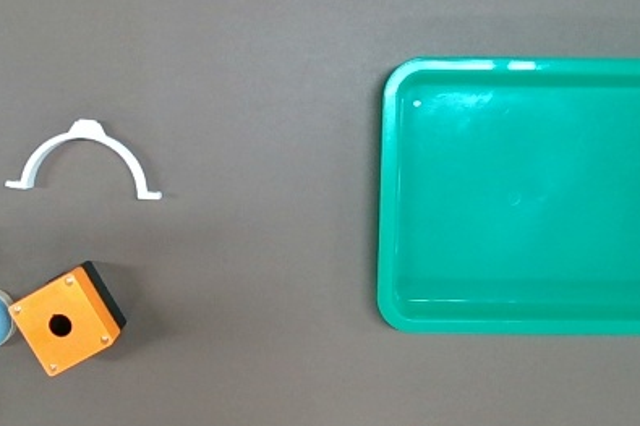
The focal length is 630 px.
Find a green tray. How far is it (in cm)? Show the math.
Location: (558, 188)
Edges: (558, 332), (561, 58)
Span in pixels = √((561 - 558)² + (332 - 58)²) = 274 px
Physical span ≈ 26.2 cm
Depth = focal length × physical span / span in pixels = 630 × 26.2 / 274 = 60.2 cm
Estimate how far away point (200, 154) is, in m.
0.624
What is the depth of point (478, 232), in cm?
62.8
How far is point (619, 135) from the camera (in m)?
0.612
